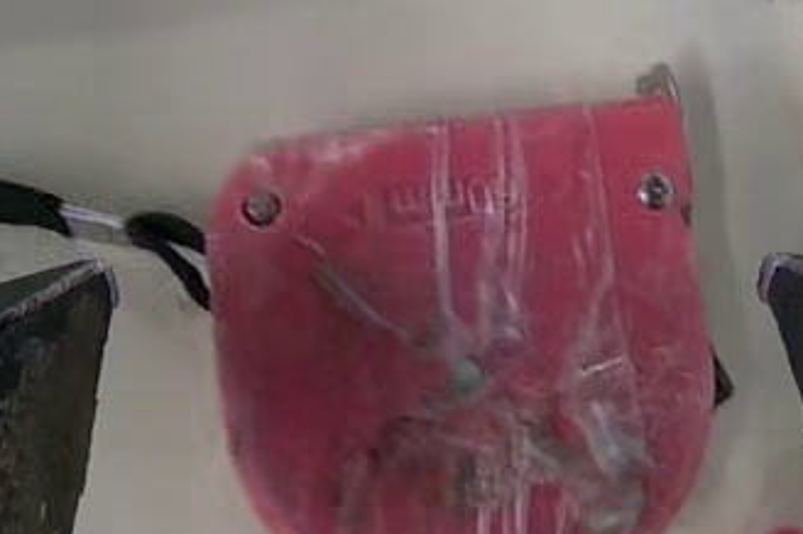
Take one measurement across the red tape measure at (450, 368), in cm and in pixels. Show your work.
Real size ~ 5.4 cm
Endpoints: (222, 395), (706, 338)
Size in pixels = sqrt((706 - 222)**2 + (395 - 338)**2) = 487 px
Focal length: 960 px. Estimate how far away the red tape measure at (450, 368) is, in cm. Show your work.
Depth = focal length * real size / size in pixels = 960 * 5.4 / 487 = 10.6 cm
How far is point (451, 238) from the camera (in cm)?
10.6
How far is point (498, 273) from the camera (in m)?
0.106
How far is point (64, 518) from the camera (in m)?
0.089
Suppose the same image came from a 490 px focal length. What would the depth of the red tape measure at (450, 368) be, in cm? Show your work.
Depth = focal length * real size / size in pixels = 490 * 5.4 / 487 = 5.4 cm
